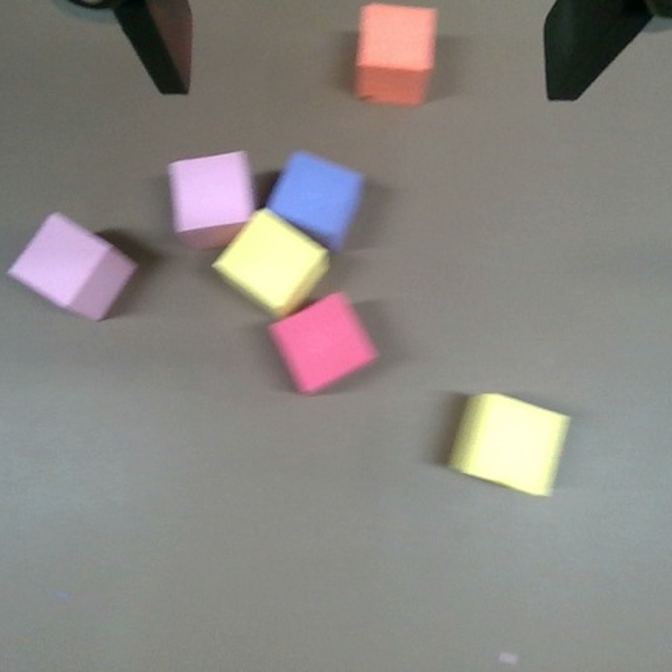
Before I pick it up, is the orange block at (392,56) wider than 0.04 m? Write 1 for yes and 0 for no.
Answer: 1
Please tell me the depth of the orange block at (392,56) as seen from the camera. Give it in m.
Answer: 0.531
